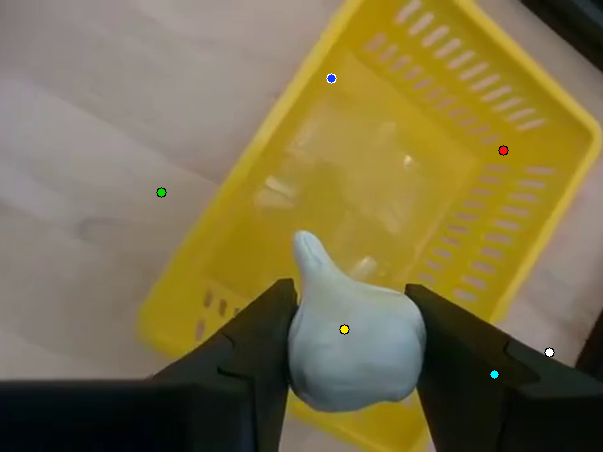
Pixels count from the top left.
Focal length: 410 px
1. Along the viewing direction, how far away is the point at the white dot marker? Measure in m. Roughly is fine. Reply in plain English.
It's roughly 0.23 m from the lens.
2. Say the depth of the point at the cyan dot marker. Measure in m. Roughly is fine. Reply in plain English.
Around 0.06 m.
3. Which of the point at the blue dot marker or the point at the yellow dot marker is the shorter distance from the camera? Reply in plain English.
The point at the yellow dot marker is the nearer one.
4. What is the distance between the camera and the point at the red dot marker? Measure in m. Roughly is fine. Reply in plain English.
Looks like 0.18 m.
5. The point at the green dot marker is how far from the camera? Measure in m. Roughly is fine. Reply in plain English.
Close to 0.18 m.
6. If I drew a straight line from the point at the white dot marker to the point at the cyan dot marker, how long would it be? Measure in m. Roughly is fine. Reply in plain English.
roughly 0.20 m
